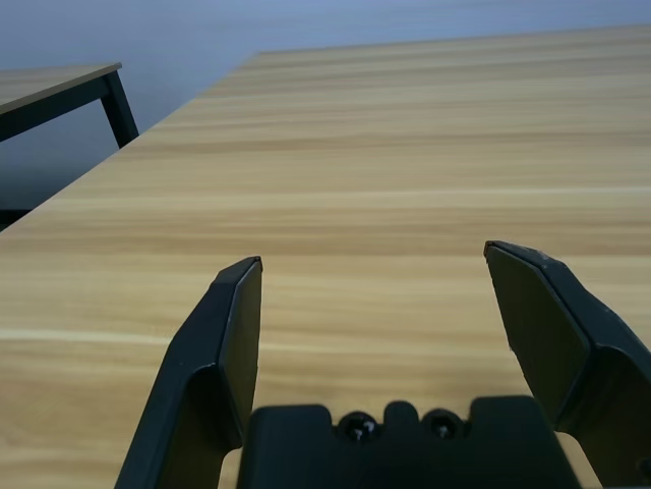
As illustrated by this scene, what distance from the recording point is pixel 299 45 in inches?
34.38

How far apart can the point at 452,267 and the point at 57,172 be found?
4.262 feet

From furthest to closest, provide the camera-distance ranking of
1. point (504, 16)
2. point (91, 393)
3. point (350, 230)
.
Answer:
point (504, 16) > point (350, 230) > point (91, 393)

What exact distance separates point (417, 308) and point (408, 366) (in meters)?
0.041

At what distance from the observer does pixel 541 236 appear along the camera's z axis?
10.16 inches

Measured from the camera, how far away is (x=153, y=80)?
0.975 metres

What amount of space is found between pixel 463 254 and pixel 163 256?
0.199m

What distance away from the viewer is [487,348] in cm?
19.0

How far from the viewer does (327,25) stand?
33.23 inches

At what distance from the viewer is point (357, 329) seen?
20.7cm

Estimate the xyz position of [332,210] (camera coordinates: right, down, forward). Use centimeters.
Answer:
(0.4, -2.7, 31.2)

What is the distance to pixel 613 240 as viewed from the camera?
250 millimetres

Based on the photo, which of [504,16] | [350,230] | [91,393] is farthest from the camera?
[504,16]

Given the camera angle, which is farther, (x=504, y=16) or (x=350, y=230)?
(x=504, y=16)

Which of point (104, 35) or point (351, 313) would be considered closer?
point (351, 313)

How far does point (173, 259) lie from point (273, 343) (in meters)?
0.110

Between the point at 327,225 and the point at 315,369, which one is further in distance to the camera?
the point at 327,225

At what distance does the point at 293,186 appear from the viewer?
34.2 cm

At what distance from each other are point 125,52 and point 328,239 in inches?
37.05

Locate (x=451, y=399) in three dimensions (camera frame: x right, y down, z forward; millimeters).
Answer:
(52, 65, 168)

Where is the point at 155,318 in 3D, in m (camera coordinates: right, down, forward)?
(-0.095, 0.040, 0.222)

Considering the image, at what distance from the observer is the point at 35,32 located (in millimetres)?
957

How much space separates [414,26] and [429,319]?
0.787 meters
